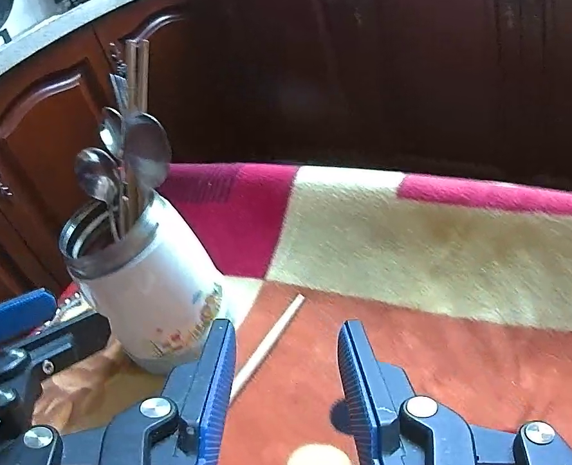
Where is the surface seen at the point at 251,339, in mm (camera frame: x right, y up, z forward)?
(-27, -85, 307)

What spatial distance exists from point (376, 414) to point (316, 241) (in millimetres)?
259

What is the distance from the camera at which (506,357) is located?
229mm

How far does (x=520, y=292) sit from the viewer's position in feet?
0.805

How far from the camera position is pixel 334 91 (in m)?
1.041

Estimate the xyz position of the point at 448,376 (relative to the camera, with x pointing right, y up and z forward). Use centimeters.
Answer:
(10.8, -9.6, 23.7)

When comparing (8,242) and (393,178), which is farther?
(8,242)

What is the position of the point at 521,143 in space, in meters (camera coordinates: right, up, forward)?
(0.586, 0.221, 0.845)

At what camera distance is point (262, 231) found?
1.188 feet

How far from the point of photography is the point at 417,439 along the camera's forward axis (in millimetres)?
73

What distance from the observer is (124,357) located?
1.064ft

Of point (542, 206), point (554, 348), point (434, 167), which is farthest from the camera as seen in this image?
point (434, 167)

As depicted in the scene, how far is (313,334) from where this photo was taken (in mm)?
294

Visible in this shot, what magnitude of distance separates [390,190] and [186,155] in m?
0.858

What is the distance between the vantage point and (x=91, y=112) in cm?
79.1

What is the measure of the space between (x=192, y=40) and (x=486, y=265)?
100.1cm

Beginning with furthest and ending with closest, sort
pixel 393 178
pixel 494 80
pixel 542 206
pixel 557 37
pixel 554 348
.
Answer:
pixel 494 80
pixel 557 37
pixel 393 178
pixel 542 206
pixel 554 348

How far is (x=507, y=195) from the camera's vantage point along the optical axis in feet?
0.877

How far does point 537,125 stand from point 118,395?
0.973m

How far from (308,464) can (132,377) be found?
0.558 ft

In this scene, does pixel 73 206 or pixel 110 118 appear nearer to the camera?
pixel 110 118

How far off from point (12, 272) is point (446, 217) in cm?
81.5

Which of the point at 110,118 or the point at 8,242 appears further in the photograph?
the point at 8,242
